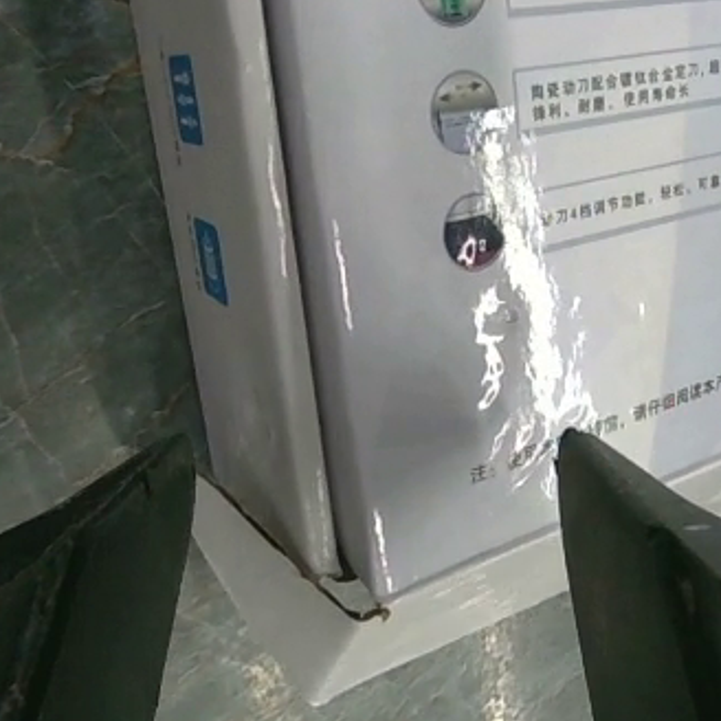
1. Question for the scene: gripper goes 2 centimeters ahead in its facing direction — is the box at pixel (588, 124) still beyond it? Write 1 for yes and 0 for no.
1
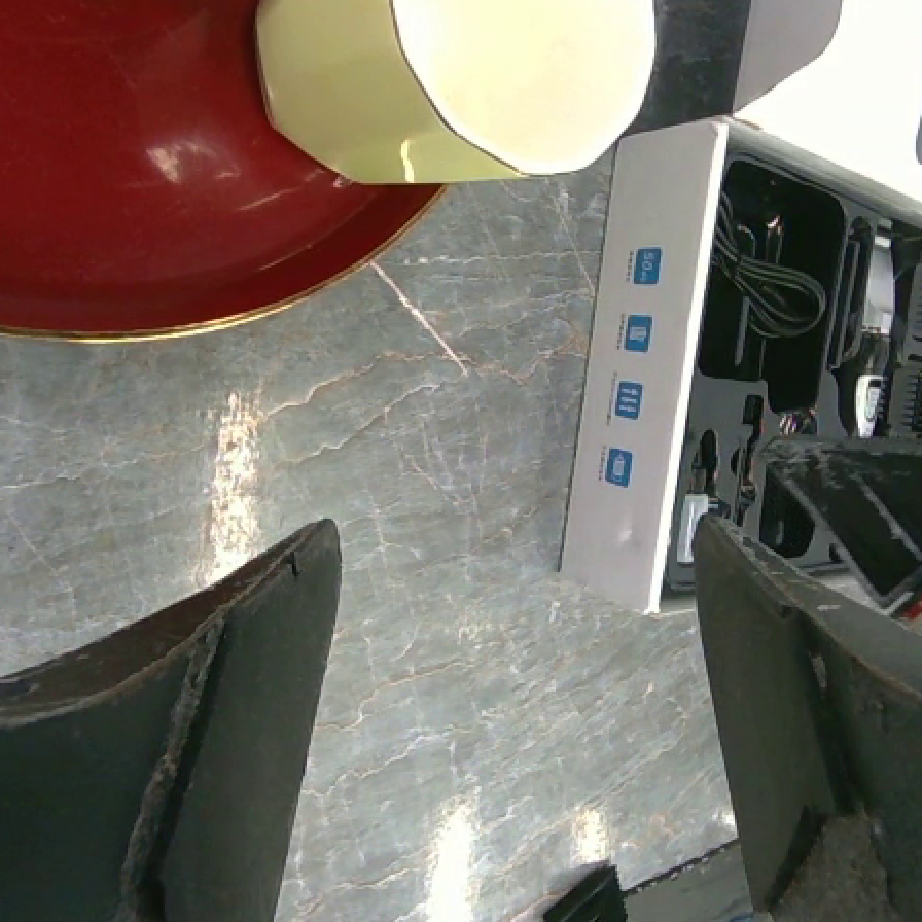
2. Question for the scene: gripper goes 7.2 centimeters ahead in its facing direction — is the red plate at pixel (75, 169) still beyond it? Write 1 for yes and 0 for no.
1
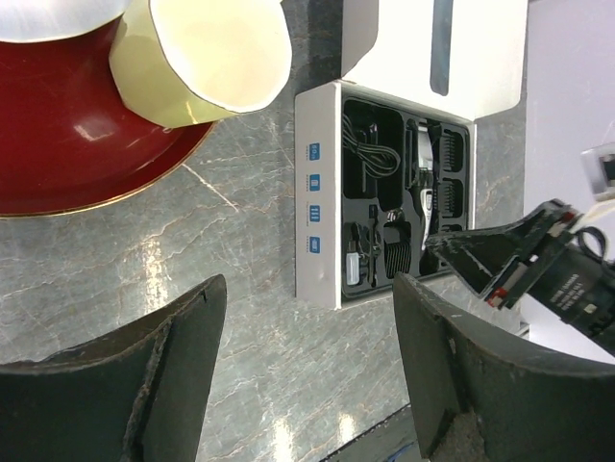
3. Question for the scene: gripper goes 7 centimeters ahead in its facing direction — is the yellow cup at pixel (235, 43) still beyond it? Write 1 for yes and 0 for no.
1
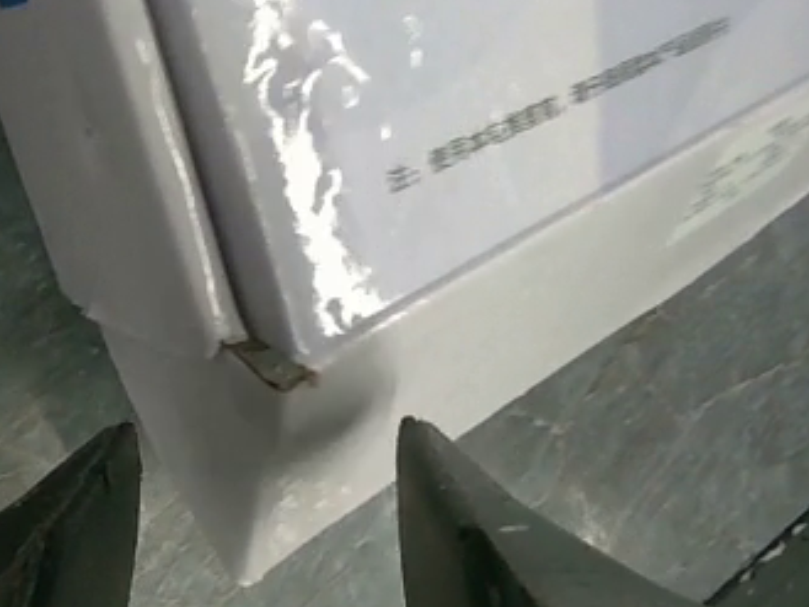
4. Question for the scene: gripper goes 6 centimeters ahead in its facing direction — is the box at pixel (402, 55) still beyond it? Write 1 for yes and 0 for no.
0
